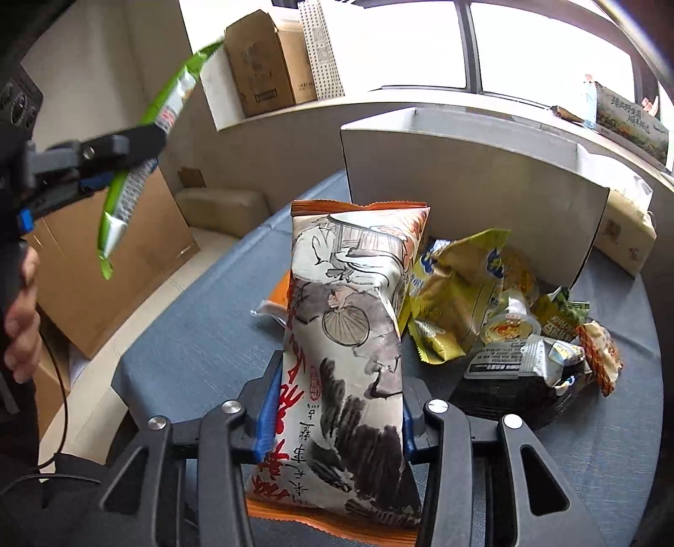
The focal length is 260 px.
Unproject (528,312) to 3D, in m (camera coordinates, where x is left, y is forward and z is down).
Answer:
(-0.133, 0.139, 0.015)

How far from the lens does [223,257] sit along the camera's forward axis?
32.5 cm

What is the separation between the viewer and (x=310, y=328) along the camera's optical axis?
93 millimetres

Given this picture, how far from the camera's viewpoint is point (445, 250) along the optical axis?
144 mm

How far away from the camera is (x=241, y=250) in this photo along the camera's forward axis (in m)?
0.330

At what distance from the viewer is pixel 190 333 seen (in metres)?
0.239

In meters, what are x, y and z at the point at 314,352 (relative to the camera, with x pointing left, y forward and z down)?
(0.006, 0.090, 0.022)

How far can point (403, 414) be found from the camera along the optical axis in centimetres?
7.7

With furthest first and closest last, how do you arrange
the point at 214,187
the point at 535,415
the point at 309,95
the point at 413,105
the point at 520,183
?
the point at 214,187 > the point at 309,95 > the point at 413,105 > the point at 520,183 > the point at 535,415

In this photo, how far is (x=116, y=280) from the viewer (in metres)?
0.620

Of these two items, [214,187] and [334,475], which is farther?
[214,187]

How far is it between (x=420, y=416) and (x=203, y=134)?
106.5 centimetres

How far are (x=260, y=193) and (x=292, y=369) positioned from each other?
0.832 m

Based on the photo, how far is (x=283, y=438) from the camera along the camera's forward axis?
0.078 m

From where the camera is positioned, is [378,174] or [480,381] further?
[378,174]

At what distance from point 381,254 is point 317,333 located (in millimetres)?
41

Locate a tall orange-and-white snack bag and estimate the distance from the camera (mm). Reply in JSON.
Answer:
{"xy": [349, 337], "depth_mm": 88}

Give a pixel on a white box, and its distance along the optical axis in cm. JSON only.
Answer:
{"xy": [463, 177], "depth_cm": 20.1}

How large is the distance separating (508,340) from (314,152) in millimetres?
611
